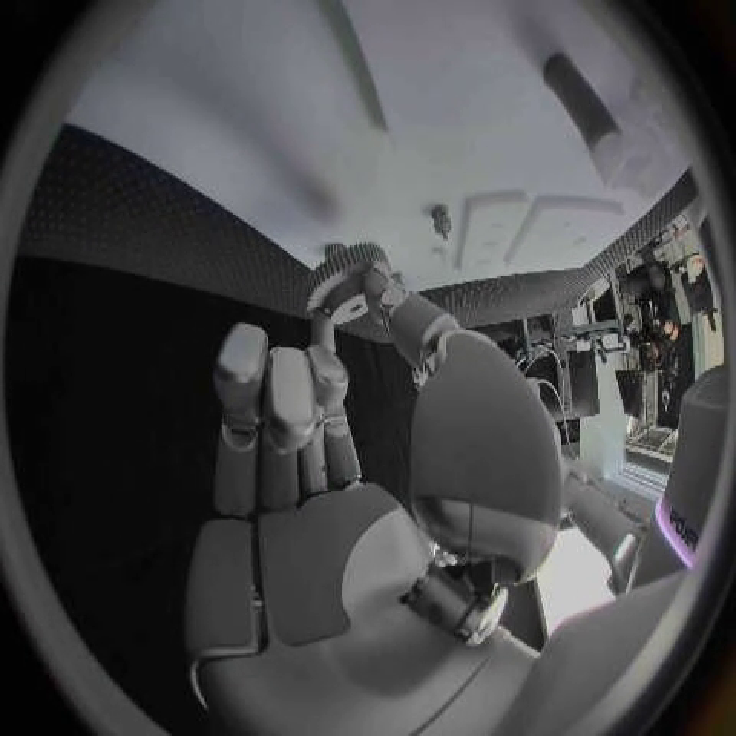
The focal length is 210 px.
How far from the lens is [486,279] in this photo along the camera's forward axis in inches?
11.15

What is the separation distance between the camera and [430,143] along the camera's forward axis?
88mm

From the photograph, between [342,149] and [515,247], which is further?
[515,247]

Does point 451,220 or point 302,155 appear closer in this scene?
point 302,155

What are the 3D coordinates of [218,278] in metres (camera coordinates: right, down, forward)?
(-0.166, -0.083, 0.198)

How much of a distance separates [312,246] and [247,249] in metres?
0.06

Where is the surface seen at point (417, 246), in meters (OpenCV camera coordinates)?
(0.057, -0.100, 0.194)

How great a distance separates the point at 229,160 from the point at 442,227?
0.499 feet

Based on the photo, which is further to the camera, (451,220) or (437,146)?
(451,220)

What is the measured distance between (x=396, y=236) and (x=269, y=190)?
0.12m

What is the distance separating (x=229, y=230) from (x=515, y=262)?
0.33 m

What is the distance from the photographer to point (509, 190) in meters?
0.11

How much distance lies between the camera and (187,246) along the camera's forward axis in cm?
13.5

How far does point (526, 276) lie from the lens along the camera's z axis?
264 millimetres

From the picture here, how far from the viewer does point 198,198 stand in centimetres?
9.9

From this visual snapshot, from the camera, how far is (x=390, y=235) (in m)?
0.18

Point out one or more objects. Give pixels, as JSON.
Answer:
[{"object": "small grey toothed gear", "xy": [350, 281]}]

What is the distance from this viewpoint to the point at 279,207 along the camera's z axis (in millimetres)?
126
